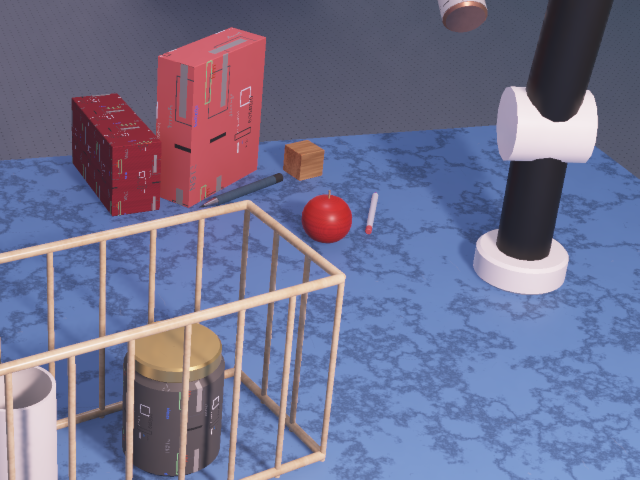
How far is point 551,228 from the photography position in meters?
1.436

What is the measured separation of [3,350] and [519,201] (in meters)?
0.591

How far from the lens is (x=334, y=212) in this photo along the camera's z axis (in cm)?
148.0

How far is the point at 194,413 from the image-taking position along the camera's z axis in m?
1.067

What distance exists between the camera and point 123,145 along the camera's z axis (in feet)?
4.884

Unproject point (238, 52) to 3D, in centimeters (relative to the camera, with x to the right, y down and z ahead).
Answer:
(-10.2, -23.4, 154.8)

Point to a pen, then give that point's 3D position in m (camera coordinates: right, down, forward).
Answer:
(371,213), at (0.065, -0.034, 1.577)

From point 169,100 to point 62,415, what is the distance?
1.600ft

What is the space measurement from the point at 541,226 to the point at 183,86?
457 millimetres

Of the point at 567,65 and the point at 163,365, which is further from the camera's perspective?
the point at 567,65

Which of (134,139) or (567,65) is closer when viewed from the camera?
(567,65)

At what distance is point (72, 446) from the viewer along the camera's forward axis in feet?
3.138

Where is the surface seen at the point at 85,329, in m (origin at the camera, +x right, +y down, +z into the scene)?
(-0.245, 0.094, 1.298)

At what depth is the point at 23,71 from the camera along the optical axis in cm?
384.6

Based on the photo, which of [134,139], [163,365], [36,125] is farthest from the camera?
[36,125]

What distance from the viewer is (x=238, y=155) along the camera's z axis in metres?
1.627

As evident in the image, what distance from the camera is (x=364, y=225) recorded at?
61.57 inches

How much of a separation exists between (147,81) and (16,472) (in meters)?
2.948

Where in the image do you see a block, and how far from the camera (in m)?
(303, 160), 1.650 m
